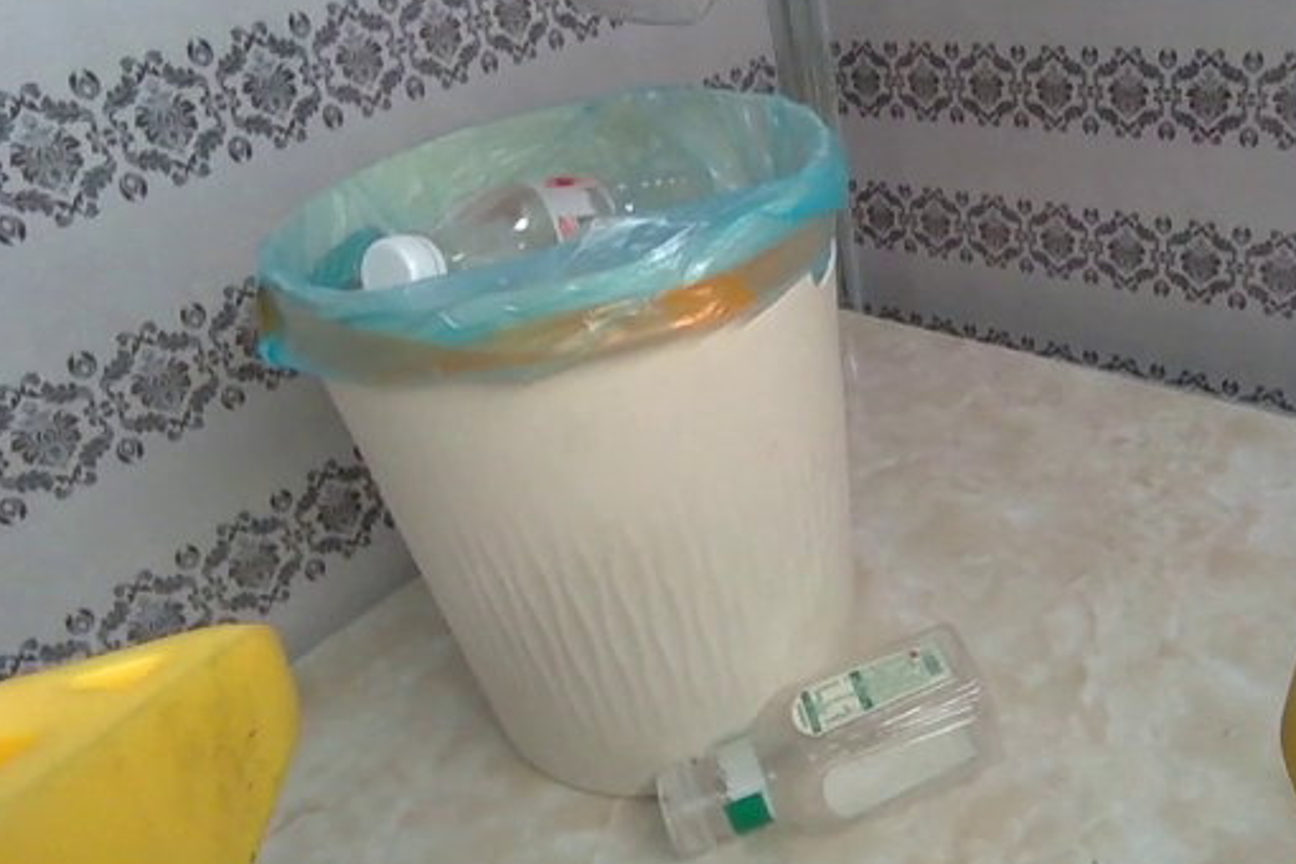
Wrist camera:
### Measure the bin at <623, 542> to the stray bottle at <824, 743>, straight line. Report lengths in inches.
About 5.4 in, straight-line.

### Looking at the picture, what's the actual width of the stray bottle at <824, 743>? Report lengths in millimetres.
The stray bottle at <824, 743>: about 70 mm.

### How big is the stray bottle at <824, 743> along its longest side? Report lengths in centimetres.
My estimate is 16.1 cm.

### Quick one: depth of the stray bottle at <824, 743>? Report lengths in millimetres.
The camera is 463 mm from the stray bottle at <824, 743>.

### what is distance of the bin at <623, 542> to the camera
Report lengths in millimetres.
430 mm, roughly.

